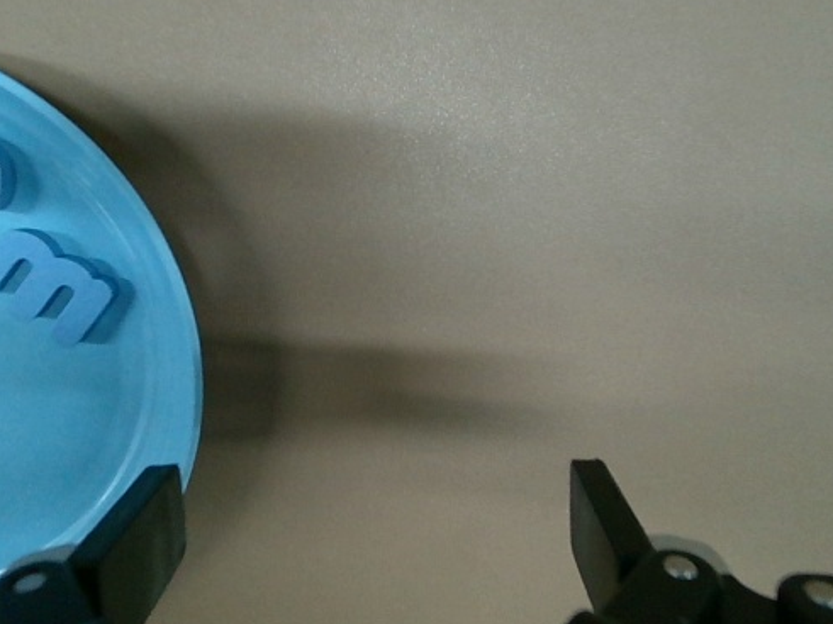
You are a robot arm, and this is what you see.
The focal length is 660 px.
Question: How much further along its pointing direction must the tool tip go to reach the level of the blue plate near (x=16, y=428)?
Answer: About 1.6 in, forward only.

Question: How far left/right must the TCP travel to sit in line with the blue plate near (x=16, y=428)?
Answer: 4.5 in left.

